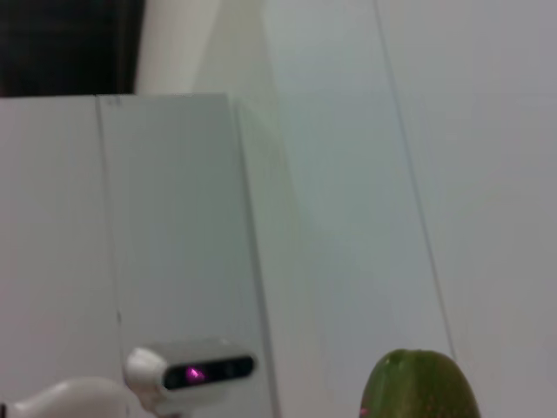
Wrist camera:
Quick one: pixel [542, 79] nearer the lens than pixel [79, 202]?
A: No
B: Yes
-> B
Is pixel [127, 172] or is pixel [75, 81] the farther one from the camera?
A: pixel [127, 172]
B: pixel [75, 81]
-> B
Find the real distance, not the image one, between pixel [75, 81] and pixel [47, 320].
A: 166.0 cm
B: 300.7 cm
-> B
Determine whether pixel [47, 320] is located at a distance greater than 81 cm from the camera.
A: Yes
B: No
-> A
